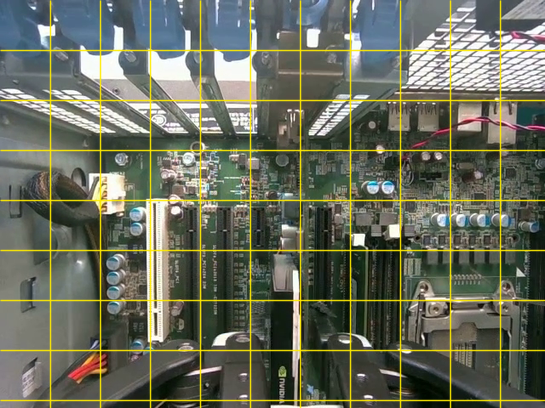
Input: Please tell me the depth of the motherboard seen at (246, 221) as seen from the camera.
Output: I'd estimate 21.2 cm.
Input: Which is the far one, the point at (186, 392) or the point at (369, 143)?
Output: It's the point at (369, 143).
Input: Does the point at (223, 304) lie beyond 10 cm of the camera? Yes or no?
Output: yes
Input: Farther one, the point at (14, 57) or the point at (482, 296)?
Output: Looks like the point at (482, 296).
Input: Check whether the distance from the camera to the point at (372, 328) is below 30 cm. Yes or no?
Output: yes
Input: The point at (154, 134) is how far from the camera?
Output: The depth is 20.1 cm.
